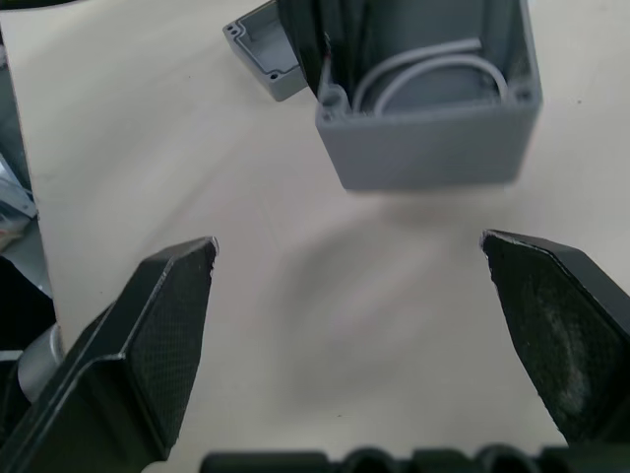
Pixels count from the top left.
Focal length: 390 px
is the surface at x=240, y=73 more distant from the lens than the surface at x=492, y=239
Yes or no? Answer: yes
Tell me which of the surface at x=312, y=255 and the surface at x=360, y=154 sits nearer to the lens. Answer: the surface at x=360, y=154
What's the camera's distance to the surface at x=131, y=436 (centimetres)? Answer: 6.2 centimeters
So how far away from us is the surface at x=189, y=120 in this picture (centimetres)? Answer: 24.4 centimeters
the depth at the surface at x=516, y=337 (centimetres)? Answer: 8.6 centimeters
